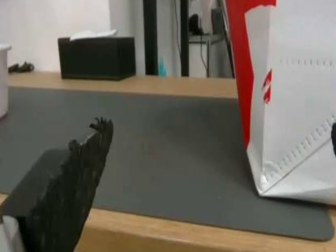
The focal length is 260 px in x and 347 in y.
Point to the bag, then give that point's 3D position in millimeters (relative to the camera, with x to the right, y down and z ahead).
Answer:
(330, 42), at (140, -54, 208)

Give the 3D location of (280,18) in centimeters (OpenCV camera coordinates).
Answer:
(10.1, -7.3, 22.5)

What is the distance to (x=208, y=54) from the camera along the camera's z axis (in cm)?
201.7

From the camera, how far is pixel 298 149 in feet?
0.770

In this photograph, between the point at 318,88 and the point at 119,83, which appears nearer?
the point at 318,88

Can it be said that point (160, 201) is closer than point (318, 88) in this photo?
No

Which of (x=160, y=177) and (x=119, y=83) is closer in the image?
(x=160, y=177)

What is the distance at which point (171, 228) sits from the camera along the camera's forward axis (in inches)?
9.61

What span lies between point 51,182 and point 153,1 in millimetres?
966

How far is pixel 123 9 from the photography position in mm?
1004

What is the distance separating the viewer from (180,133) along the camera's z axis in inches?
16.44

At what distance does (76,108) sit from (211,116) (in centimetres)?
27.0

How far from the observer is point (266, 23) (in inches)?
9.17

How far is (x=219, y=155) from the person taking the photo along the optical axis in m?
0.354

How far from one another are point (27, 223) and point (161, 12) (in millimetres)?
1237

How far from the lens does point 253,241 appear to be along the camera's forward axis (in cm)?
22.3

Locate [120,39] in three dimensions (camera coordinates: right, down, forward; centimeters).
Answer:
(-13.9, -19.6, 81.5)

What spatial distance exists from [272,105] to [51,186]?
207 millimetres
